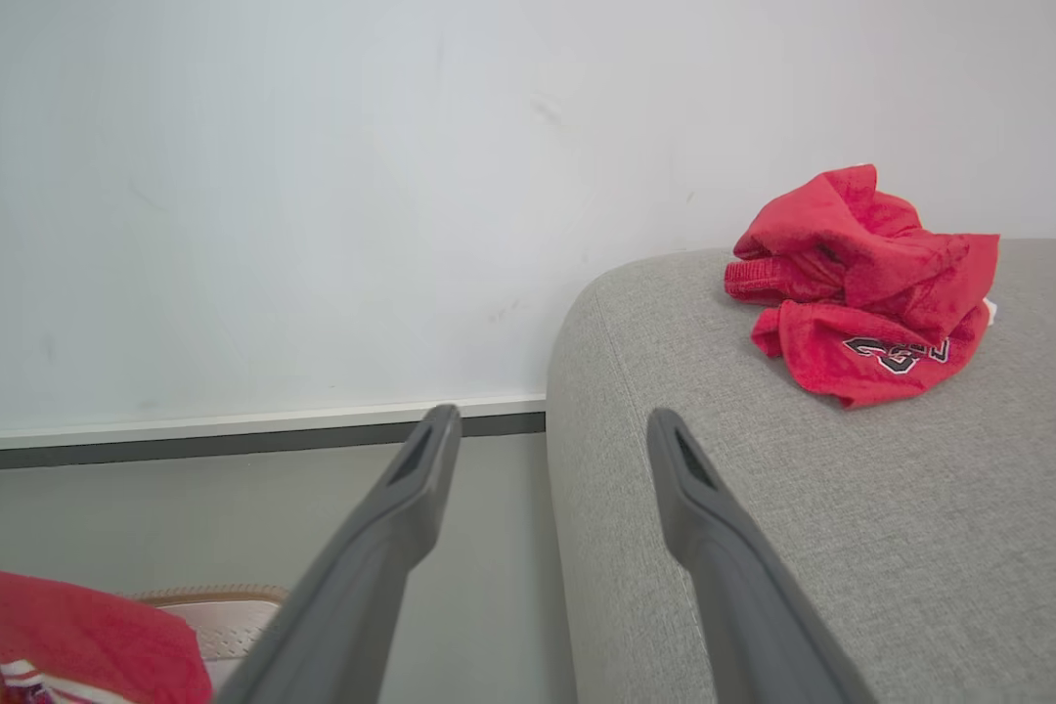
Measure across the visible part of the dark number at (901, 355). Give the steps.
Real span ≈ 4.8 cm
Edges: (859, 355), (947, 356)
Span in the image = √((947 − 859)² + (356 − 355)²) = 88 px
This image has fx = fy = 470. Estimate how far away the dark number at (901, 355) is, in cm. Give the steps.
Distance = focal length × real span ÷ span in the image = 470 × 4.8 ÷ 88 = 25.6 cm
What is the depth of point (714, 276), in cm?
37.0
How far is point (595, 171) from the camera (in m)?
0.512
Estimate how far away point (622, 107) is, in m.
0.476
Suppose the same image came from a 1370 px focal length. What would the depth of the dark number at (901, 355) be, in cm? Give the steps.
Distance = focal length × real span ÷ span in the image = 1370 × 4.8 ÷ 88 = 74.7 cm
